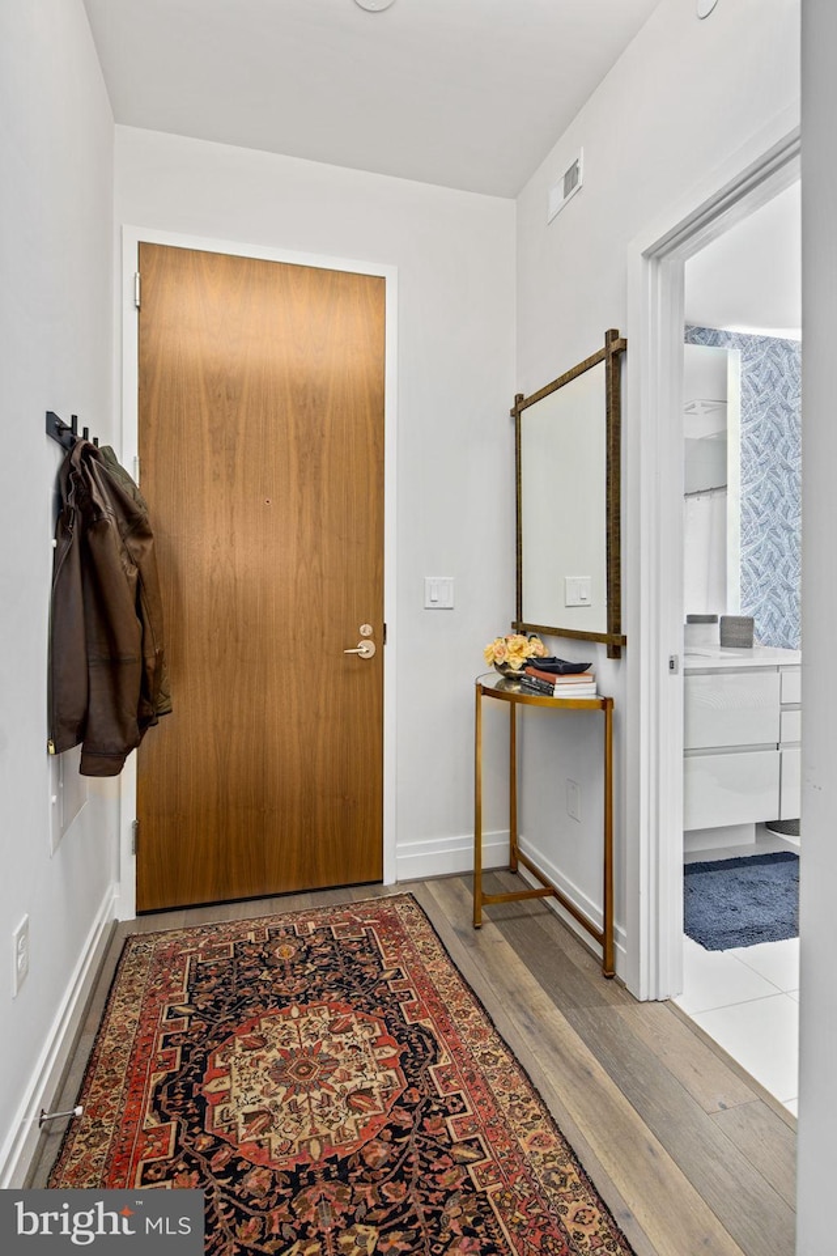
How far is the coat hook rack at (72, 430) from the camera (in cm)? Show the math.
Edge pixels: (46, 411), (98, 445)
Physical size ≈ 14.8 cm
Size in pixels = √((98 − 46)² + (445 − 411)²) = 62 px
Focal length ≈ 680 px
Distance from the camera = focal length × physical size ÷ size in pixels = 680 × 14.8 ÷ 62 = 162.3 cm
